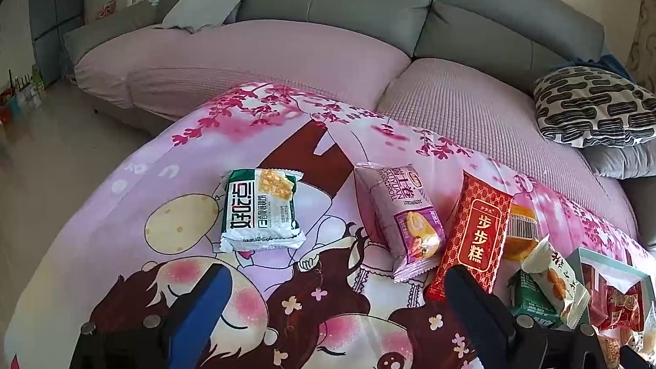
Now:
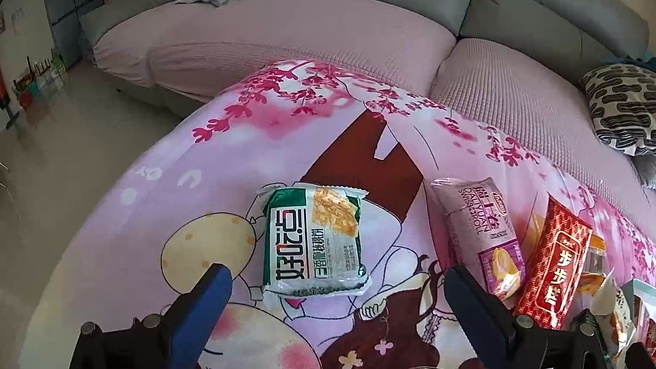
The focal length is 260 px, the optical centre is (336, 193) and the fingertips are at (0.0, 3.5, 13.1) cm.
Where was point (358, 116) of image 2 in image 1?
[304, 124]
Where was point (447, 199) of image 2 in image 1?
[367, 177]
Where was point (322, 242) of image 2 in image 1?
[265, 204]
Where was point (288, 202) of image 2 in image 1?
[242, 178]
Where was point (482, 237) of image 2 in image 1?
[397, 203]
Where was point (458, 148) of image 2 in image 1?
[390, 146]
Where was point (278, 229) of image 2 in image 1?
[234, 196]
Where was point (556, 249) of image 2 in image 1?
[473, 214]
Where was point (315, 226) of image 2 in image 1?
[260, 194]
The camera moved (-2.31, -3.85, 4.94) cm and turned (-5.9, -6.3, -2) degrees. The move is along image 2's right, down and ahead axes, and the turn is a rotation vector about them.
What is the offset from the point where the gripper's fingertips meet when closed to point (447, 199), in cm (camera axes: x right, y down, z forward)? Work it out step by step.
Same point in image 1: (367, 177)
Lens distortion: too large to triangulate
Estimated depth ≈ 16.4 cm
Right of the camera ≈ 7.5 cm
Down from the camera ≈ 0.4 cm
From the fingertips = (right, down, depth) - fingertips = (7.5, 0.4, 16.4) - (0.0, 3.5, 13.1) = (7.5, -3.1, 3.3) cm
Between the fingers? no
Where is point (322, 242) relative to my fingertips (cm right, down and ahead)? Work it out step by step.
Same point in image 1: (265, 204)
Lens distortion: small
Without the rotation = (265, 204) rotated by (5.9, 6.3, 2) degrees = (295, 175)
Parallax in y = 175 - 242 = -67 px
Pixels from centre = 175 - 193 = -18 px
Depth = (focal length · move down - pixels from centre · move ahead) / parallax = (260 · (-3.85) - (-18) · 4.94) / (-67) = (-1001 - (-88.92)) / (-67) = -912.08 / (-67) = 13.6 cm
Right of the camera = (x - centre x) · depth / focal length = (322 - 336) · 13.6 / 260 = -0.7 cm
Down from the camera = (y - centre y) · depth / focal length = (242 - 193) · 13.6 / 260 = 2.6 cm
From the fingertips = (right, down, depth) - fingertips = (-0.7, 2.6, 13.6) - (0.0, 3.5, 13.1) = (-0.7, -0.9, 0.5) cm
Between the fingers? maybe
